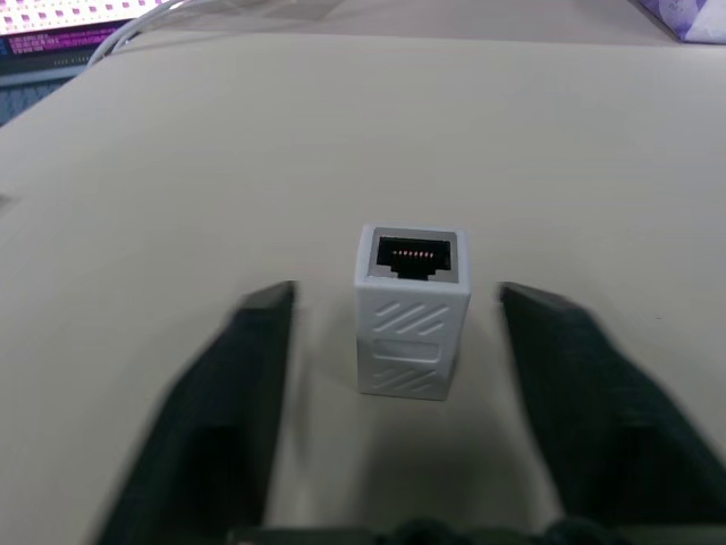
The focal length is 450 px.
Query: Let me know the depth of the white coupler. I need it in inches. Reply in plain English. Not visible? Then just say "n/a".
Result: The estimated depth of the white coupler from the camera is 3.5 inches.
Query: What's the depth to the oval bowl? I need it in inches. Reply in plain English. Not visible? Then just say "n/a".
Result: n/a
